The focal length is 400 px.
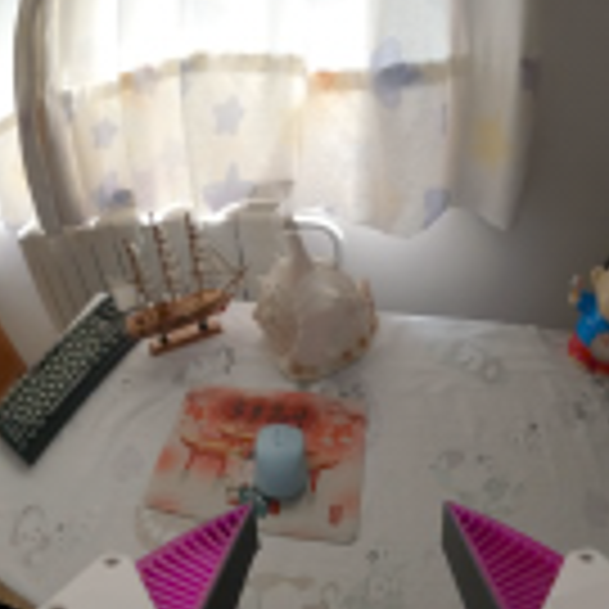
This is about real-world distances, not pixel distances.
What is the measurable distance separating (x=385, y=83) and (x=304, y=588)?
71.0 cm

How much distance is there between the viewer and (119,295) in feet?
1.779

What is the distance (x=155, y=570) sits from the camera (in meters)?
0.090

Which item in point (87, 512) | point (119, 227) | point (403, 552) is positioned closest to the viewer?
point (403, 552)

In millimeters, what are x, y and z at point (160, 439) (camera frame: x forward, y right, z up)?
(484, -199, -173)

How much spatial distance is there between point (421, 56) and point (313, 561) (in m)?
0.720

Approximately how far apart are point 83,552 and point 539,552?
1.583 feet

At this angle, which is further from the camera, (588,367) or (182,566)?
(588,367)

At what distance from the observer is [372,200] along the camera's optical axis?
711mm

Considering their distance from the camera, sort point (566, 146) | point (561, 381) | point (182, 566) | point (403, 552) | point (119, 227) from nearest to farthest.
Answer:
point (182, 566) < point (403, 552) < point (561, 381) < point (566, 146) < point (119, 227)

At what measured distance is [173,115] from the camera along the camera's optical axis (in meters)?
0.723

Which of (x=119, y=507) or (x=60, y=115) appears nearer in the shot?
(x=119, y=507)

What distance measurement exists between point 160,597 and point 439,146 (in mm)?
719

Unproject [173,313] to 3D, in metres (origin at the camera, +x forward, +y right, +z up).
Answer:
(0.595, -0.205, -0.009)

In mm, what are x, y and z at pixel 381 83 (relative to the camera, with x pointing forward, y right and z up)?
(572, 113, 373)

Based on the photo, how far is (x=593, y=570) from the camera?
0.067m

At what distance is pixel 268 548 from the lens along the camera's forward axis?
0.368m

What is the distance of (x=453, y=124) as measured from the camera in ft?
2.156

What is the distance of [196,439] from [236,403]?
79 mm

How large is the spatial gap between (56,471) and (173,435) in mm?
194

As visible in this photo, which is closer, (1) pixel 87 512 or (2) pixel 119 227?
(1) pixel 87 512

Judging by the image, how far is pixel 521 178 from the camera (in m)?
0.628

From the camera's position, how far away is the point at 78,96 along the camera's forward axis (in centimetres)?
69.4
